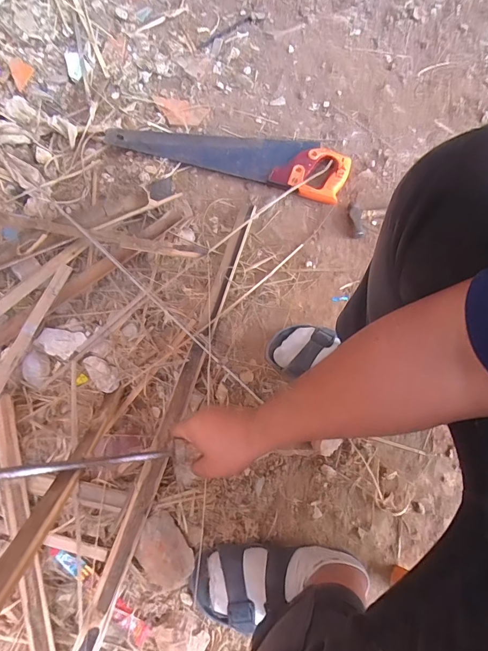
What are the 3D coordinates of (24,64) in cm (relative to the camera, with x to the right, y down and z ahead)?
(-53.7, -63.8, 90.4)

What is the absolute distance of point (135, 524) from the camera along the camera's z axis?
54.7cm

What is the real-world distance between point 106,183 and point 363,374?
713mm

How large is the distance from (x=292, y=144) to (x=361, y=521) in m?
0.761

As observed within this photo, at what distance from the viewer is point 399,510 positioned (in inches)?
24.89

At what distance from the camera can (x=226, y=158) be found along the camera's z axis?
805 mm

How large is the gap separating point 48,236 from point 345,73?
0.812m

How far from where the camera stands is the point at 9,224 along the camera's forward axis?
0.664 metres

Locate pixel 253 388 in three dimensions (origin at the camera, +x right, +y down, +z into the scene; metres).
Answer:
(0.017, 0.114, 0.674)

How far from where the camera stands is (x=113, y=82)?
895mm

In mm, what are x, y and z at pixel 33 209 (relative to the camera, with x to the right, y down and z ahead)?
(-440, -243, 772)

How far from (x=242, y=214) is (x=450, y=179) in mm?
502

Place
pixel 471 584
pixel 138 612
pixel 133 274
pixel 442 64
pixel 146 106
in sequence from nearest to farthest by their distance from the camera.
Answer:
1. pixel 471 584
2. pixel 138 612
3. pixel 133 274
4. pixel 146 106
5. pixel 442 64

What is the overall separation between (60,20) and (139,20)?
20.5 centimetres

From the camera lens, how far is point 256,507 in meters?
0.616

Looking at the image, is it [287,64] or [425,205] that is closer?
[425,205]

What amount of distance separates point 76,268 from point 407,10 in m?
1.153

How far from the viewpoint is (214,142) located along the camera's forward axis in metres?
0.810

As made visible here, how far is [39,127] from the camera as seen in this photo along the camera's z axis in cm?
84.5

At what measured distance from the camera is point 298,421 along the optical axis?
366mm

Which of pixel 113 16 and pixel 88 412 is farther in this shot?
pixel 113 16

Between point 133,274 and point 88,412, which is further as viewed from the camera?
point 133,274

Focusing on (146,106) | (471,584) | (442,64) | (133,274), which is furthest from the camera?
(442,64)
